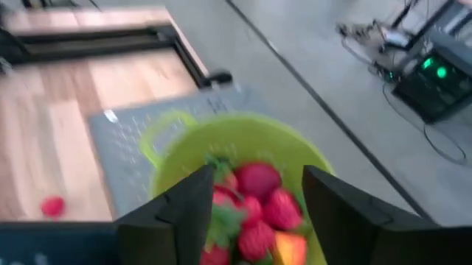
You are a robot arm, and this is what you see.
### Can the hand, opened 4 cm, get around the red toy strawberry at column 282, row 212?
yep

### Can you estimate how far the colander at column 246, row 137 is from the red toy strawberry at column 282, row 212?
Just about 7.9 cm.

### Looking at this photo, what's the depth of the colander?
Its depth is about 23.4 cm.

